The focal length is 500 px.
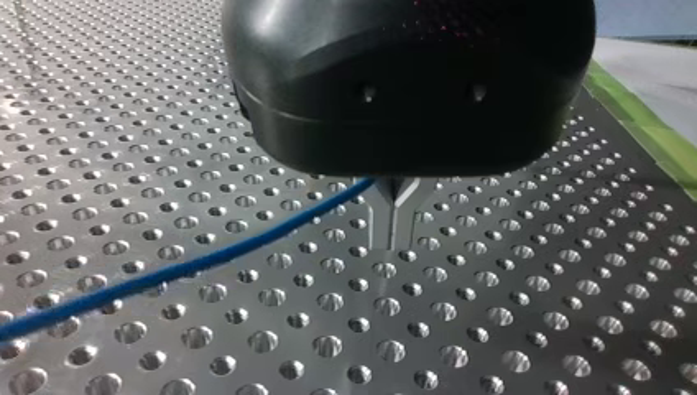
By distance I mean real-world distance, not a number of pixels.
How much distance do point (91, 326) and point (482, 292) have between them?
13.2cm

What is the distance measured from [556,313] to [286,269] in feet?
0.325

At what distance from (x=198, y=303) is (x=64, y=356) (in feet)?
0.131

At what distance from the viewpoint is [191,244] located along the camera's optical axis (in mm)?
192

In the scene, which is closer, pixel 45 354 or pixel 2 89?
pixel 45 354

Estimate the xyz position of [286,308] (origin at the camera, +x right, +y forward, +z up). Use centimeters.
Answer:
(-2.3, 16.8, -3.2)

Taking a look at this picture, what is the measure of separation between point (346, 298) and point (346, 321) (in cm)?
1.2

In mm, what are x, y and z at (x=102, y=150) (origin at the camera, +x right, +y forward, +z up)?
(-123, 247, 31)

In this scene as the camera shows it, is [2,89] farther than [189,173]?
Yes

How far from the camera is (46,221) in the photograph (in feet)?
0.638

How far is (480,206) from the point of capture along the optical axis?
240mm

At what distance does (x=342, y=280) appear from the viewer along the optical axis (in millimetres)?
183

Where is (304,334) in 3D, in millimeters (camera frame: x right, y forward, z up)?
(-16, 159, -39)

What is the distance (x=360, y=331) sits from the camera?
16.6 cm

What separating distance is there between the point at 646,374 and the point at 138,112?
0.275m

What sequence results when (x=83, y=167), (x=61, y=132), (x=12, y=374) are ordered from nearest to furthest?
1. (x=12, y=374)
2. (x=83, y=167)
3. (x=61, y=132)

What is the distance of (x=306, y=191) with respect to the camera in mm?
233

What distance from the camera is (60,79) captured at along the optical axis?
0.319 meters

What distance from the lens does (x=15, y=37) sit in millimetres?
380

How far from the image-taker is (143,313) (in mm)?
159

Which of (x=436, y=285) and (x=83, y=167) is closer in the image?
(x=436, y=285)

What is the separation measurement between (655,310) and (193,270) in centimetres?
17.1

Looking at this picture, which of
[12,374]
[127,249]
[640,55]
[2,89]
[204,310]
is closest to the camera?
[12,374]
